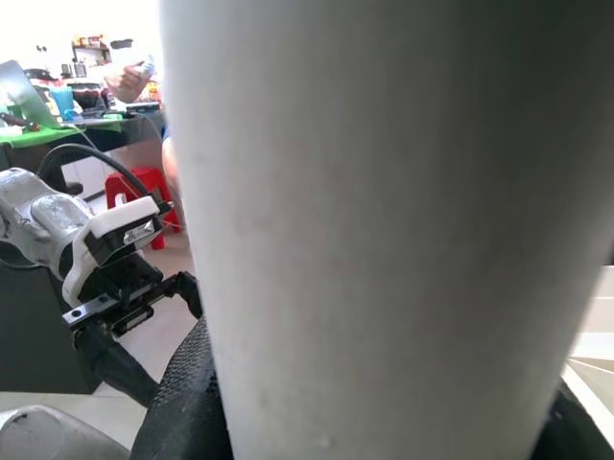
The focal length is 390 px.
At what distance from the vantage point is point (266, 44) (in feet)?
0.140

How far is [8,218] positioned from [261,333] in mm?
333

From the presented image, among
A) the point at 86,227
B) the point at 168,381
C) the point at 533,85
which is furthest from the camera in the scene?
the point at 86,227

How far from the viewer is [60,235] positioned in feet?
0.928

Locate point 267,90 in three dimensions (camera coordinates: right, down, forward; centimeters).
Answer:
(-0.5, -1.6, 4.4)

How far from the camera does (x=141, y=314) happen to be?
29.7cm

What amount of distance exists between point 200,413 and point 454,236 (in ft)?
0.159

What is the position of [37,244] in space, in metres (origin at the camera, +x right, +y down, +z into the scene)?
(-0.206, 0.013, 0.292)

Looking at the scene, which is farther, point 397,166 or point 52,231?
point 52,231

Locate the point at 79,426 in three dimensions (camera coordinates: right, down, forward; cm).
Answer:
(-20.4, 17.6, 34.2)

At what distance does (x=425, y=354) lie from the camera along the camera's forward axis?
0.169ft

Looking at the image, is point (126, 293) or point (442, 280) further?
point (126, 293)

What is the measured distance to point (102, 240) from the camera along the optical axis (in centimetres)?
24.4

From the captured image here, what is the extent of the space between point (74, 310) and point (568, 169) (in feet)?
0.952

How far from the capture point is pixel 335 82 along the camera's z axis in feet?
0.138

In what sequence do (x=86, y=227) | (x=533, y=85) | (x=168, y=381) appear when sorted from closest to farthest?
(x=533, y=85), (x=168, y=381), (x=86, y=227)

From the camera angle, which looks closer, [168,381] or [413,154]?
[413,154]

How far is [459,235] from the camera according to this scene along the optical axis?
0.046 metres

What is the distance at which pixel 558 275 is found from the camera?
0.051 metres

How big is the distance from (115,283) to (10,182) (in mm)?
127

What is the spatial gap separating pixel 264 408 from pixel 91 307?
25.0cm

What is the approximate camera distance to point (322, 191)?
0.151 feet

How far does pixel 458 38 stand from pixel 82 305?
0.312 meters
